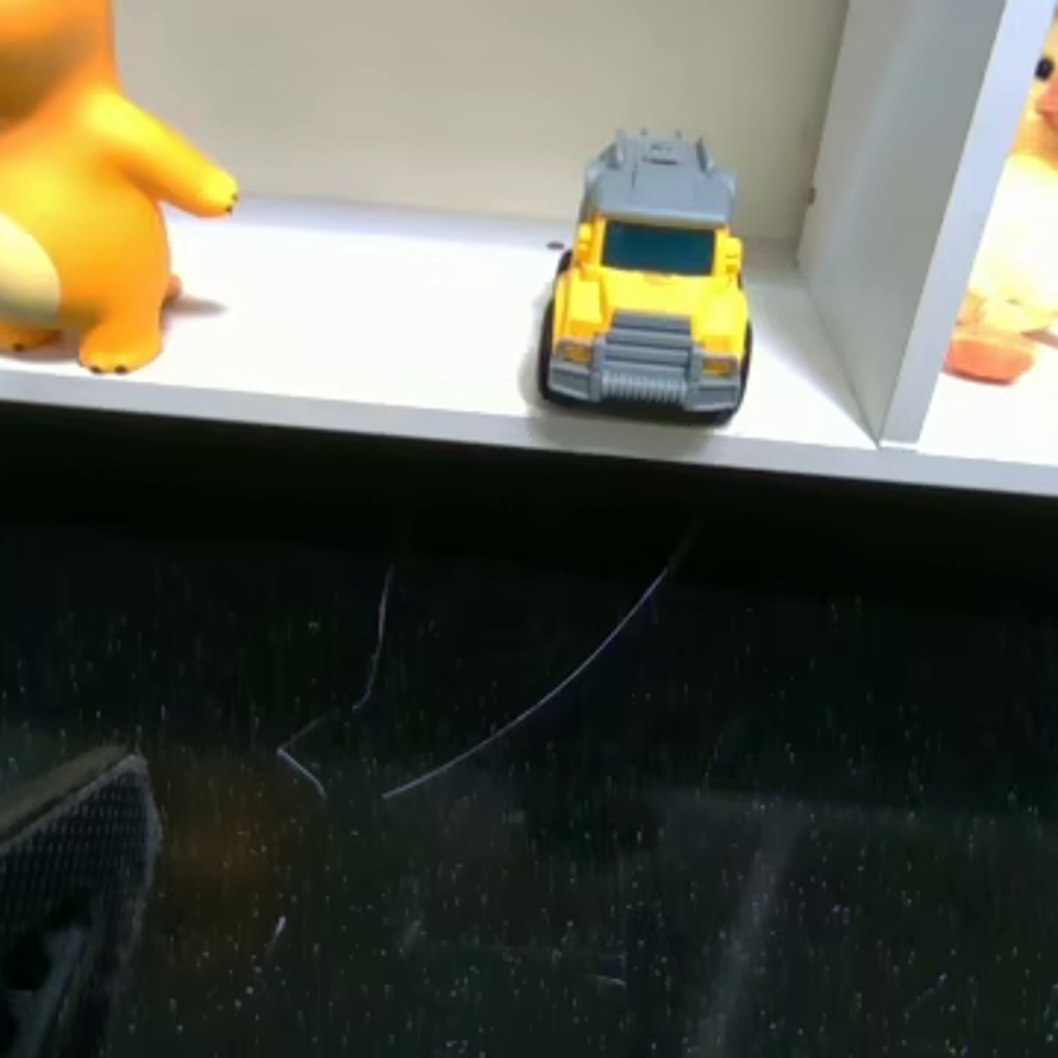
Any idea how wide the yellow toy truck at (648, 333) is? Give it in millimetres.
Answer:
about 56 mm
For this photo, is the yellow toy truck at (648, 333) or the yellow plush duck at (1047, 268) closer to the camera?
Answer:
the yellow toy truck
